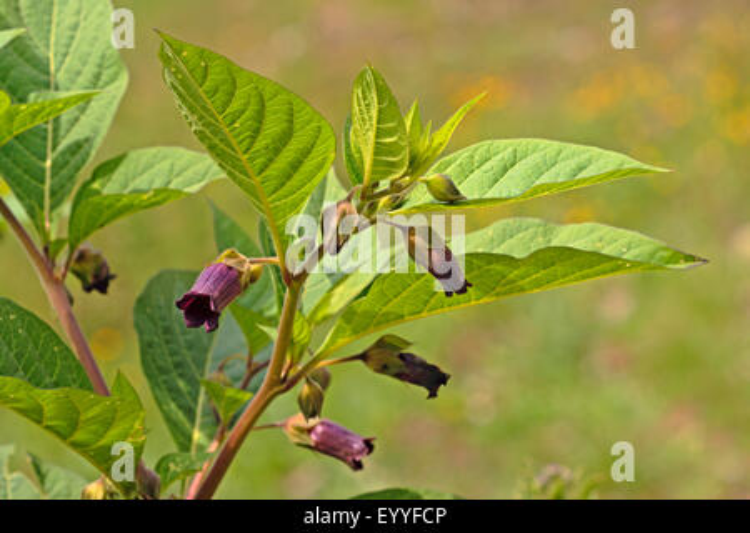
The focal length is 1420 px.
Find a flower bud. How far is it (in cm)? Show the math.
Pixel: (329, 440)
Endpoints: (285, 423), (369, 453)
Apparent size = sqrt((369 - 285)**2 + (453 - 423)**2) = 89 px
True size ~ 2.8 cm
Depth = focal length * true size / apparent size = 1420 * 2.8 / 89 = 44.7 cm
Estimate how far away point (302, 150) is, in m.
0.385
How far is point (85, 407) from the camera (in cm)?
39.7
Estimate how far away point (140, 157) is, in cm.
48.1
